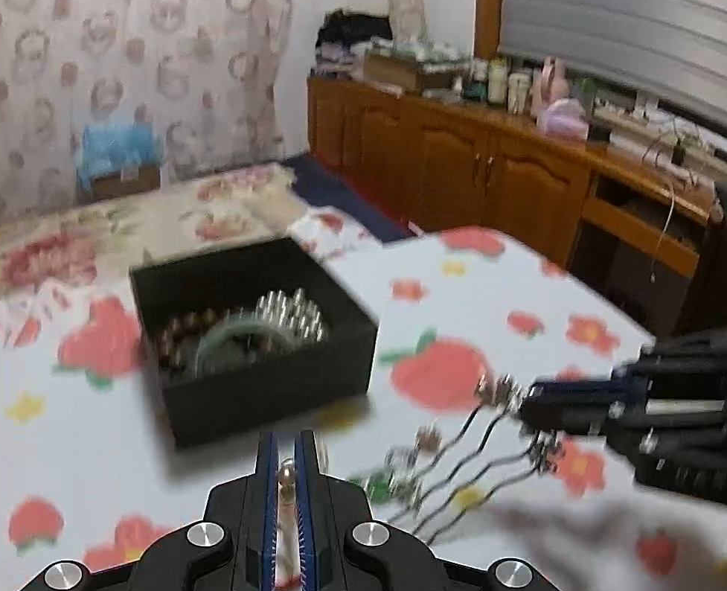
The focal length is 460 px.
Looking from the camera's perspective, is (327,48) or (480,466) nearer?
(480,466)

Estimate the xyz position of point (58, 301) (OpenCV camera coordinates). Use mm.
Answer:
(-580, 3, 737)

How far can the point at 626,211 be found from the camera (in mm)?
1149

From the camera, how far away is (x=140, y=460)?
8.96 inches

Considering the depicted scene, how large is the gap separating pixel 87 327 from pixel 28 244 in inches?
37.92

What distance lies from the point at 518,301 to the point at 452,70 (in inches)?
61.79

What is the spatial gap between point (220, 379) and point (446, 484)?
13.8 cm

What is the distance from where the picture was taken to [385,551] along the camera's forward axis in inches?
2.90

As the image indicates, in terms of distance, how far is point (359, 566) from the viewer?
0.074 meters

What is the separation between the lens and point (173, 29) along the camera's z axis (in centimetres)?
165.6

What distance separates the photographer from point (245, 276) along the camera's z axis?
1.121 feet

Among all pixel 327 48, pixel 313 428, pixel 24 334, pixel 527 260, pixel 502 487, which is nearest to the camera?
pixel 502 487

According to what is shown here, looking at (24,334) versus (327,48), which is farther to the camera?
(327,48)

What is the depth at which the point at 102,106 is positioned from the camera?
1651mm

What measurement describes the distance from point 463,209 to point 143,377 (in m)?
1.507

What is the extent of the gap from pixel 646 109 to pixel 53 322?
1.927 m

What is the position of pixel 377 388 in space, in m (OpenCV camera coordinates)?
(0.010, 0.061, 0.300)

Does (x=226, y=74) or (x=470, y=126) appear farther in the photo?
(x=226, y=74)

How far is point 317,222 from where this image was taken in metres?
1.055

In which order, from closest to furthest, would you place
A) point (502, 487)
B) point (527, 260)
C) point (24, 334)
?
point (502, 487)
point (527, 260)
point (24, 334)

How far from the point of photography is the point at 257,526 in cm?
8.1

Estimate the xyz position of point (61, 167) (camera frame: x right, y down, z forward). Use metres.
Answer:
(-1.299, -0.599, 1.644)

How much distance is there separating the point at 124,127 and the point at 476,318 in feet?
6.365
